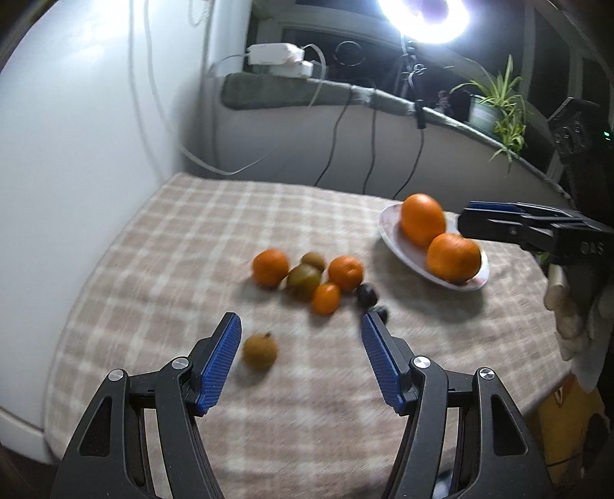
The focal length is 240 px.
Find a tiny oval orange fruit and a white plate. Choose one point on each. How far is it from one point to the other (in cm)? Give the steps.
Tiny oval orange fruit: at (325, 299), depth ≈ 21.1 cm
White plate: at (387, 227), depth ≈ 30.2 cm
Offset in the image plane ≈ 12.2 cm
Depth offset = 30.2 − 21.1 = 9.1 cm
Total distance = √(offset in the image plane² + depth offset²) = √(12.2² + 9.1²) = 15.2 cm
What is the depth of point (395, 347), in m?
0.085
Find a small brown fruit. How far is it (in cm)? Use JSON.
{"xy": [260, 351], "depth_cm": 15.7}
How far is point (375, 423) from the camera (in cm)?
14.0
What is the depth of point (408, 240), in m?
0.313
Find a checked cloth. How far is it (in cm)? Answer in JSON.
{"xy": [153, 268], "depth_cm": 22.4}
